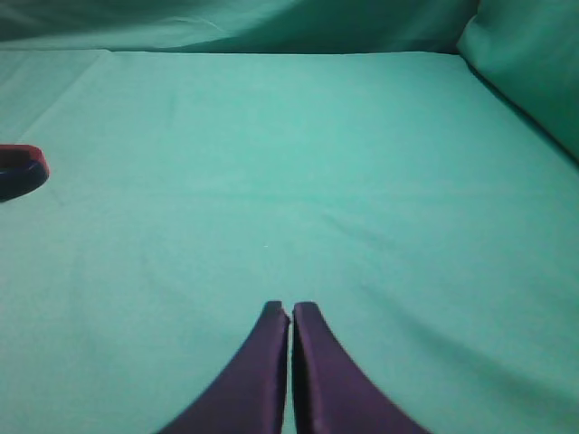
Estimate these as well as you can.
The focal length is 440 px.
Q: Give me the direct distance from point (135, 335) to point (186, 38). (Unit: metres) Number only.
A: 0.545
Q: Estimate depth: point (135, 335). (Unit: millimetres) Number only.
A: 272
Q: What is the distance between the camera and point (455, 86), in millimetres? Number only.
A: 604
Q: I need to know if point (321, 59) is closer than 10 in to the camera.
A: no
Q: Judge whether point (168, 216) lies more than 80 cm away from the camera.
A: no
